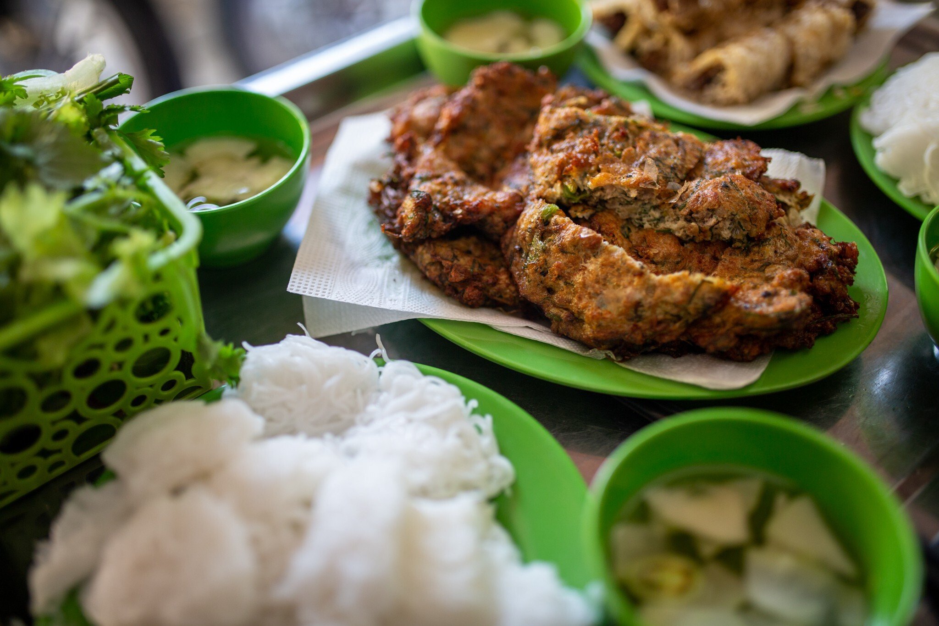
**Question:** is the plastic tableware at x=786, y=119 more distant from the lens than the green plastic plate at x=665, y=389
Answer yes or no.
**Answer:** Yes

**Question:** What's the depth to the small green bowl at x=242, y=120? [centimetres] No need to be exact. Don't use digits.
**Answer:** Forty-six centimetres

**Question:** Say the depth of the white paper napkin at x=396, y=285. [centimetres] No need to be exact. Don't use digits.
**Answer:** Forty-one centimetres

**Question:** How far is the small green bowl at x=242, y=120 away from the white paper napkin at x=396, y=285? [centimetres] No need to be exact. Don't use digits.
**Answer:** Twelve centimetres

**Question:** Is the point at x=18, y=291 located more distant from the camera compared to the point at x=591, y=148? Answer yes or no.
**Answer:** No

**Question:** Which is closer to where the photo was taken from, the point at x=231, y=318 or the point at x=347, y=411?
**Answer:** The point at x=347, y=411

